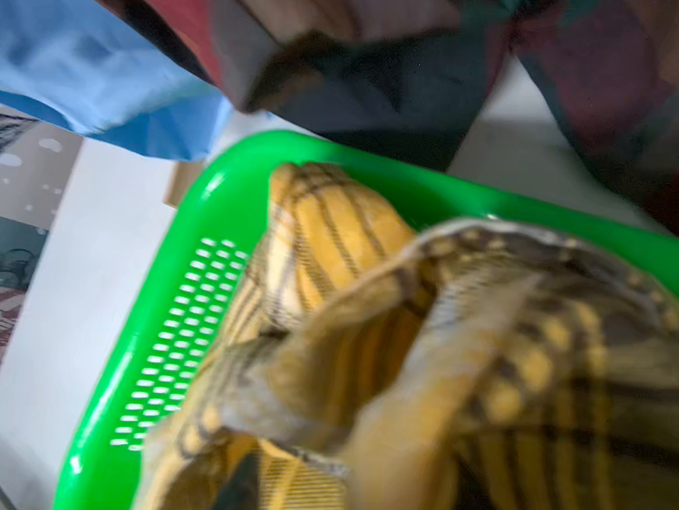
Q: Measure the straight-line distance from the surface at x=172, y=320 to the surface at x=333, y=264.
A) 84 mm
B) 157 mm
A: B
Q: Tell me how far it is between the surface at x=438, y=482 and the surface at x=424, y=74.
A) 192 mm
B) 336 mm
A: A
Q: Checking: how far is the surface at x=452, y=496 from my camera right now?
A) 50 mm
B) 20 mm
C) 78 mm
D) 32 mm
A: C
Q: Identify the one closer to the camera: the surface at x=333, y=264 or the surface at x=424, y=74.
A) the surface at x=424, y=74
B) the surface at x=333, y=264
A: B
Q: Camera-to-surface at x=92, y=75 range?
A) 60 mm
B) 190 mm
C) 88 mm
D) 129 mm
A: B
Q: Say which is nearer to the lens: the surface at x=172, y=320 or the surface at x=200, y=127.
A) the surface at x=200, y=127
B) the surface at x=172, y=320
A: B
